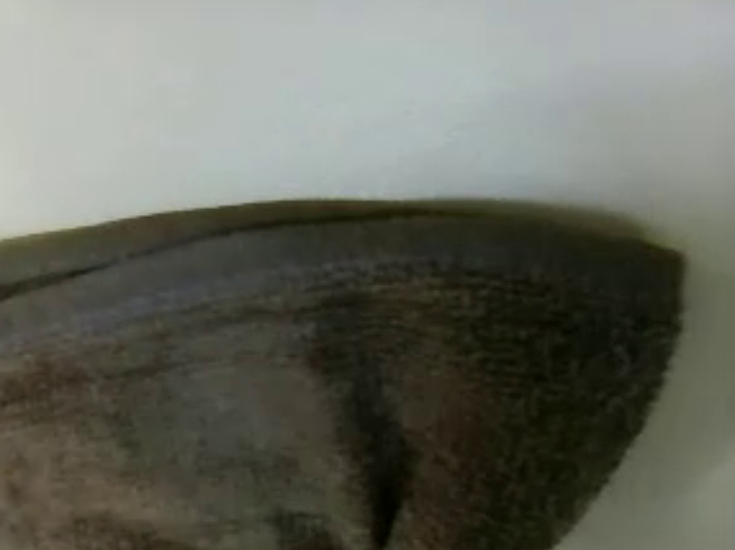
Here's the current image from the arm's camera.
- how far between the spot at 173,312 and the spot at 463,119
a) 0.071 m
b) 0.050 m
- b
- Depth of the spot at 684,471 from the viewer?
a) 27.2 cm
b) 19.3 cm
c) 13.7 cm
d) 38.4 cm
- c
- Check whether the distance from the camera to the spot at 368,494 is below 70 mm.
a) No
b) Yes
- a
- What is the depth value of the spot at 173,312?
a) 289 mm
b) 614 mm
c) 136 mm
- c
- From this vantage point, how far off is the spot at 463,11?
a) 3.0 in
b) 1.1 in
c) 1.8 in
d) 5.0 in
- d
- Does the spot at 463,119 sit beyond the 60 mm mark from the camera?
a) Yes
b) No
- a
